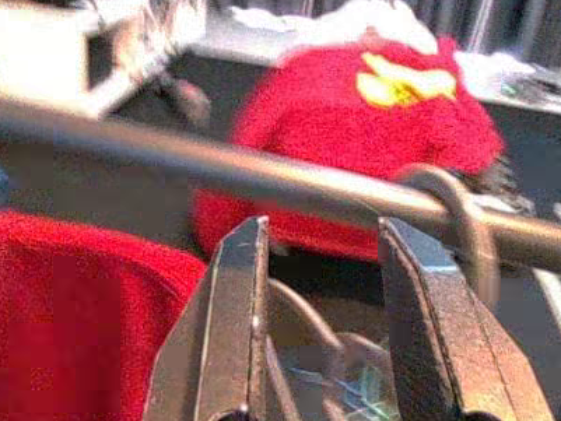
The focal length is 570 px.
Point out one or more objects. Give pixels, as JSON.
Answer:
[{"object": "hanger", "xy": [466, 228]}, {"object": "rail", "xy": [179, 154]}]

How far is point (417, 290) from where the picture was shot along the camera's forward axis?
0.279ft

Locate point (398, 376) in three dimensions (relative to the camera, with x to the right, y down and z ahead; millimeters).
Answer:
(18, 25, 88)

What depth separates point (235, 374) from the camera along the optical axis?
7.3cm

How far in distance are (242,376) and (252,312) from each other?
1.0 cm

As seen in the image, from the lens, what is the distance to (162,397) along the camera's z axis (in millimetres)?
71

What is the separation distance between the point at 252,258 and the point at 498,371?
39 mm

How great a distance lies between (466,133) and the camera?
4.310 feet

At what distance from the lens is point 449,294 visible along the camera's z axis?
3.27 inches

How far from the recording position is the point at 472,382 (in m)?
0.071

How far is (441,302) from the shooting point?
0.268 ft

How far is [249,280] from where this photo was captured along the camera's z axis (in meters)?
0.087

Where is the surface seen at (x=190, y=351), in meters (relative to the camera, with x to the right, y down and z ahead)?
(-0.012, 0.018, 0.077)
